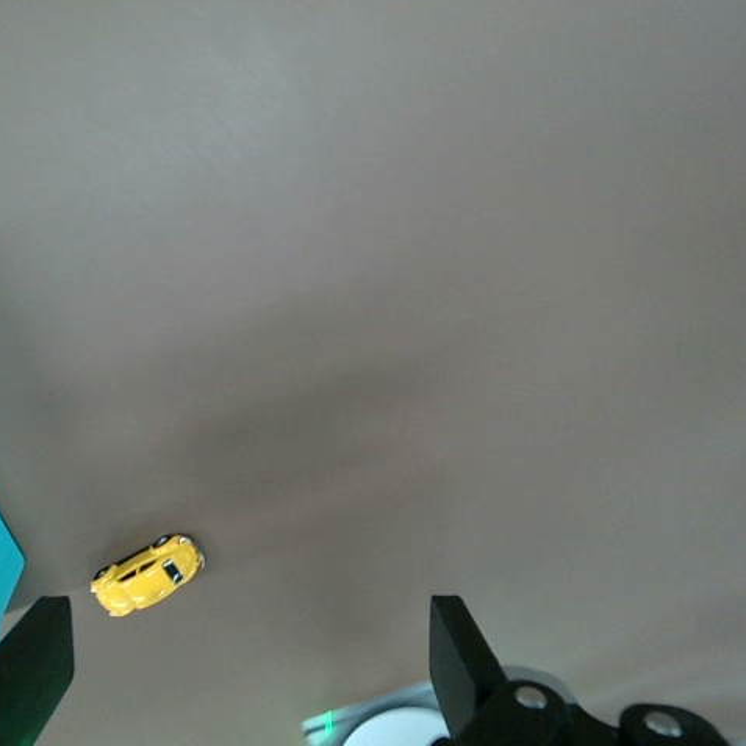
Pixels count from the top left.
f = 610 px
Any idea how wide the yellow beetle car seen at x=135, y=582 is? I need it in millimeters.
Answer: 48mm.
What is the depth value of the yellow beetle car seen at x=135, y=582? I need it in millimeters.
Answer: 554mm.
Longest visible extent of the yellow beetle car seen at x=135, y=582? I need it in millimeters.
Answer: 105mm.
